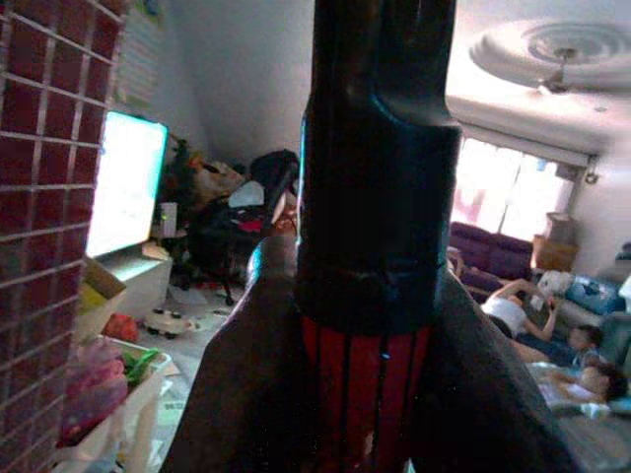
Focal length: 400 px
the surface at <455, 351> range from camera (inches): 2
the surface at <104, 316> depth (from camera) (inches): 40
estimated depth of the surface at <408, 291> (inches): 2
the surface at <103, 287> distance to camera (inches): 40
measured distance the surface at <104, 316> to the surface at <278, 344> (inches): 43
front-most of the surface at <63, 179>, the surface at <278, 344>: surface at <278, 344>
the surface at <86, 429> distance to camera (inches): 31
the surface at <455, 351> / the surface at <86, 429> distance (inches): 37
